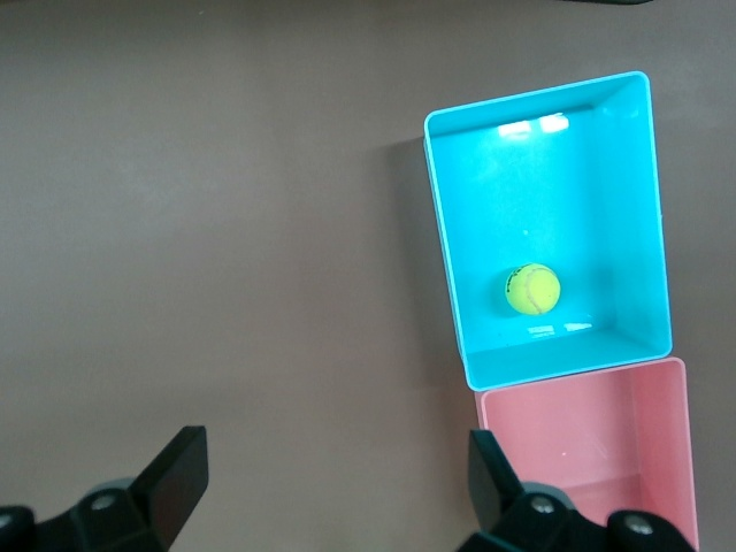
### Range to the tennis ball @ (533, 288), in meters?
around 0.542m

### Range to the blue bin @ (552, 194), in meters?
around 0.584m

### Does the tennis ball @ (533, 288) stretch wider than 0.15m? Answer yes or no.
no

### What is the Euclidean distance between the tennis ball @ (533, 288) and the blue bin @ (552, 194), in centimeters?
around 13.5cm

